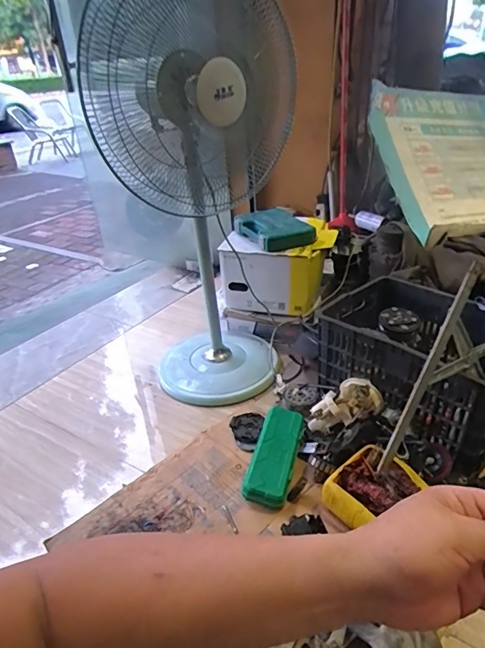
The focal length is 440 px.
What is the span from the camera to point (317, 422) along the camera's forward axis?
109.7 centimetres

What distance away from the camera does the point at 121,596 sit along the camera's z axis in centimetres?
28.5

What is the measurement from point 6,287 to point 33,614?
2.219 m

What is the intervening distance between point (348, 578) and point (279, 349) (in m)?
1.252

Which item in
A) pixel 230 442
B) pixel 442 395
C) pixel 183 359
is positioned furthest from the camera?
pixel 183 359

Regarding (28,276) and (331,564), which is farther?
(28,276)

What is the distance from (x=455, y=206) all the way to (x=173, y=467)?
4.303 feet

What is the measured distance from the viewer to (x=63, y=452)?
1.142 metres

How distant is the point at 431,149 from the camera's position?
171.1 centimetres

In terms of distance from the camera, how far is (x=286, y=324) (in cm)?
144.6

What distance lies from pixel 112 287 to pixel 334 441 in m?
1.379

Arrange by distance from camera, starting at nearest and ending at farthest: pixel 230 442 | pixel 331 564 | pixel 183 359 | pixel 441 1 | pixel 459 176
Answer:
pixel 331 564 < pixel 230 442 < pixel 183 359 < pixel 459 176 < pixel 441 1

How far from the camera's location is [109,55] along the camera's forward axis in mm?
737

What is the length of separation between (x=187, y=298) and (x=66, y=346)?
550 millimetres

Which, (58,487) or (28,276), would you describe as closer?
(58,487)

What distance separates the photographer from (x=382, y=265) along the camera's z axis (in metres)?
1.412

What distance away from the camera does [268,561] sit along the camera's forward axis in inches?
11.15

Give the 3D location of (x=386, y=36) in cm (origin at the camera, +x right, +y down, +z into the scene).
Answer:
(64.8, -128.2, 202.3)

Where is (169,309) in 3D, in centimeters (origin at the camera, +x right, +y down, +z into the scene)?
(-31.0, -6.1, 187.0)

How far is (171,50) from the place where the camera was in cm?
86.8

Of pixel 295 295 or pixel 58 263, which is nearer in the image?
pixel 295 295

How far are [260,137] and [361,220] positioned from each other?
0.808m

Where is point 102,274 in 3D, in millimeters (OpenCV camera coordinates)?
(-753, -265, 2384)
